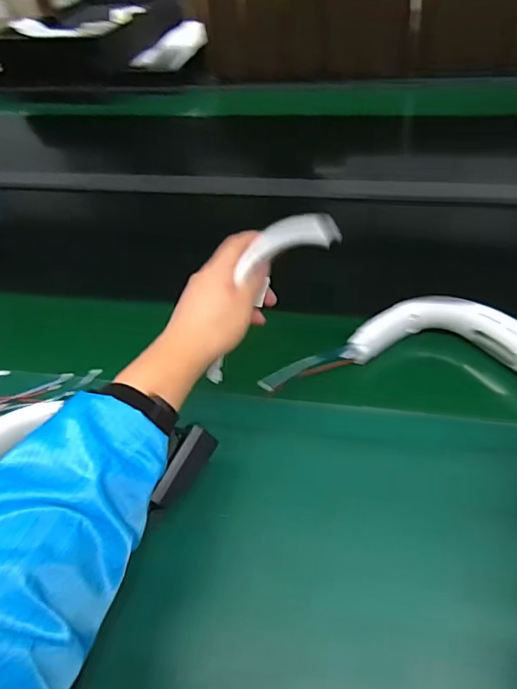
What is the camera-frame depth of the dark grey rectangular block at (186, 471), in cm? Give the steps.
Opposite edges: (203, 427), (150, 510)
Actual size across the line of sight ≈ 7.9 cm
Size in the image = sqrt((203 - 150)^2 + (510 - 427)^2) = 98 px
Focal length ≈ 480 px
Distance = focal length * actual size / size in the image = 480 * 7.9 / 98 = 38.7 cm
